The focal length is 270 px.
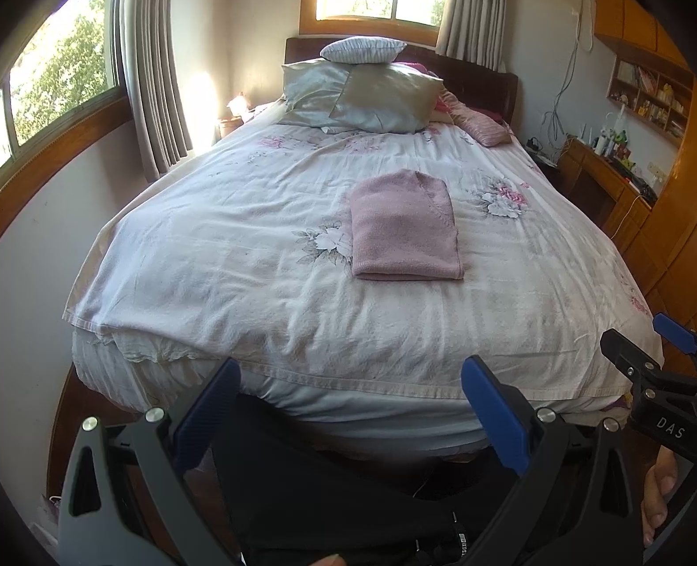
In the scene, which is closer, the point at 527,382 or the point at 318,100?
the point at 527,382

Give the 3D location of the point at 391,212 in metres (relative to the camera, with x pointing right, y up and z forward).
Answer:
(0.085, 0.141, 0.520)

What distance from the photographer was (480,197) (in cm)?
70.3

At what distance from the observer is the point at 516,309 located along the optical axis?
451 millimetres

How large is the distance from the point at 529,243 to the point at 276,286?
623mm

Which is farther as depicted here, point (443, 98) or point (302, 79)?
point (443, 98)

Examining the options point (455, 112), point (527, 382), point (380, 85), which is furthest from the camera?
point (455, 112)

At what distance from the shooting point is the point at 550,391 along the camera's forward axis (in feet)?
1.27

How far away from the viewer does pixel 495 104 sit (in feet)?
5.11

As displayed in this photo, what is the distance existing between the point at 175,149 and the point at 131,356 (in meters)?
1.25

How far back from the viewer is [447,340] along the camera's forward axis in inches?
16.18

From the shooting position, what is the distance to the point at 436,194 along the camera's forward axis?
57.0 cm

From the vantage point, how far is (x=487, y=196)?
2.351ft

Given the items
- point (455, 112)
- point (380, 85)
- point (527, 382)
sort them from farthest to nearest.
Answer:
point (455, 112) → point (380, 85) → point (527, 382)

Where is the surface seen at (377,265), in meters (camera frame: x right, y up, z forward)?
(0.050, 0.030, 0.467)

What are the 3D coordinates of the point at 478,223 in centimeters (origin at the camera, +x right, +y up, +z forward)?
(32.7, 15.1, 61.5)

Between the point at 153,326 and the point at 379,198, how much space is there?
19.62 inches

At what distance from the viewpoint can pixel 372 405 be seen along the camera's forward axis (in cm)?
40.4

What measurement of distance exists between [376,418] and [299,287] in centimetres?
26.2

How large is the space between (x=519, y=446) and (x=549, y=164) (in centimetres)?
250.7

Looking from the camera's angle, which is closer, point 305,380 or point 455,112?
point 305,380

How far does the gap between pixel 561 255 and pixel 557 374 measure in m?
0.36

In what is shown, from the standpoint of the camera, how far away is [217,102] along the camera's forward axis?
62.97 inches
